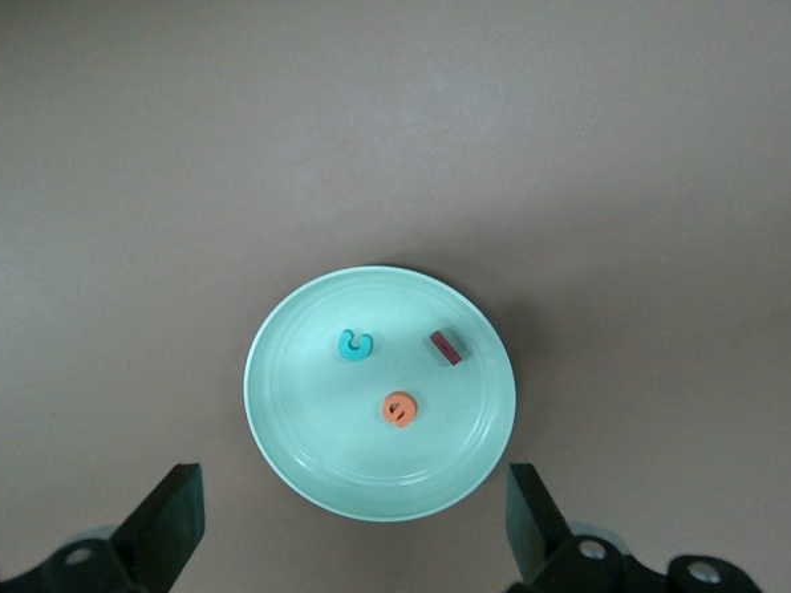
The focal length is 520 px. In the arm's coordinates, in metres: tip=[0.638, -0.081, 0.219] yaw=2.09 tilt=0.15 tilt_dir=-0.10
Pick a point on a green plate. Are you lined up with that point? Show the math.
Green plate: at (321, 430)
Spot straight below the gripper: (400, 304)
Gap right in the picture: about -0.061 m
Gap up in the picture: about -0.100 m
Picture right, in the arm's axes = (cos(yaw), sin(yaw)) = (cos(2.09), sin(2.09)) = (-0.496, 0.868)
Picture up, in the arm's axes = (-sin(yaw), cos(yaw)) = (-0.868, -0.496)
Move = gap right * picture right + gap up * picture up = -0.061 * (-0.496, 0.868) + (-0.100) * (-0.868, -0.496) = (0.117, -0.003) m
New position = tip + move = (0.638, -0.081) + (0.117, -0.003) = (0.755, -0.084) m
Length of the move = sqrt(0.117^2 + (-0.003)^2) = 0.117 m
Lined up (within 0.02 m)? 0.117 >= 0.02, so no
